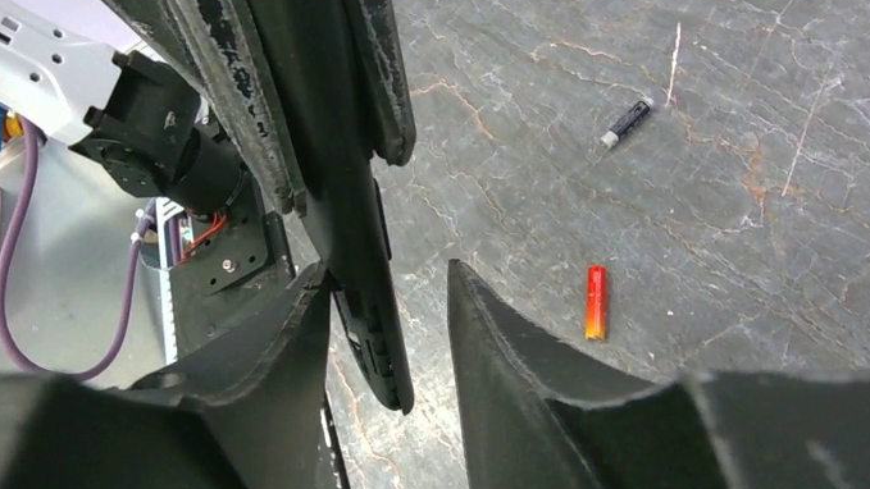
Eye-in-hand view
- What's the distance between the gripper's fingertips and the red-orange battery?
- ~0.217 m
